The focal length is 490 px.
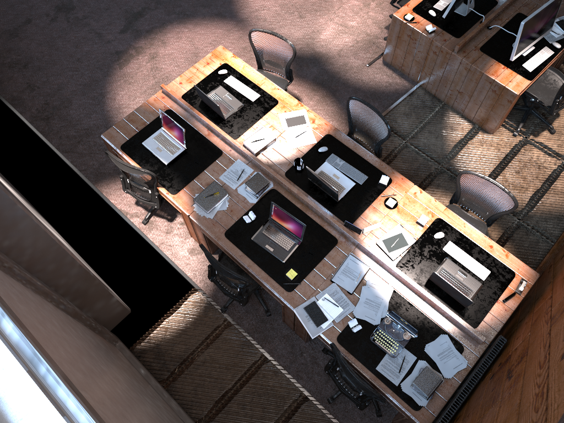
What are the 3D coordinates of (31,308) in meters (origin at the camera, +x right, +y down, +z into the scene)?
(-1.37, 0.53, 2.67)

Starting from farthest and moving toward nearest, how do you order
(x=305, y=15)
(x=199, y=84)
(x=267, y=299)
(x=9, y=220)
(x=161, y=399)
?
1. (x=305, y=15)
2. (x=199, y=84)
3. (x=267, y=299)
4. (x=161, y=399)
5. (x=9, y=220)

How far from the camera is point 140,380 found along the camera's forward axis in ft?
13.6

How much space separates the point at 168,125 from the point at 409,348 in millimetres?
3100

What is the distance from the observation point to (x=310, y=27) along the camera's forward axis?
6.77m

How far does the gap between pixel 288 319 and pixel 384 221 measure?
4.27 feet

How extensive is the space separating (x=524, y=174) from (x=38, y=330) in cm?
528

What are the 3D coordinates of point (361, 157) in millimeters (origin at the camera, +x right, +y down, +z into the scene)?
(801, -541, 4918)

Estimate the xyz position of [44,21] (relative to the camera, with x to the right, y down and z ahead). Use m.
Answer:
(-3.34, -2.67, 6.86)

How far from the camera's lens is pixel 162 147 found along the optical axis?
495 cm

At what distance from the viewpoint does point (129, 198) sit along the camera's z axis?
18.3ft

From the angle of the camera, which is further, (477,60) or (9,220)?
(477,60)

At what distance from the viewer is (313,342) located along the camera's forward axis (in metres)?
4.82

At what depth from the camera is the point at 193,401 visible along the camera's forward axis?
4.58 metres

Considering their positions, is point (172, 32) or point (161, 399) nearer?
point (161, 399)

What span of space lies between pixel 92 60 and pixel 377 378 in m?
5.37

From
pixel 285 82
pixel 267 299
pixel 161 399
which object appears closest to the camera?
pixel 161 399

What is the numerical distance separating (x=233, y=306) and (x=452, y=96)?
366 cm

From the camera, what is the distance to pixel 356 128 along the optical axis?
5194 millimetres

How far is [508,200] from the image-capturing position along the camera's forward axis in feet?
14.5

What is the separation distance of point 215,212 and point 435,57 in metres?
3.27

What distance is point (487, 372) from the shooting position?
397 centimetres

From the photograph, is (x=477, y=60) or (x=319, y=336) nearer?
(x=319, y=336)
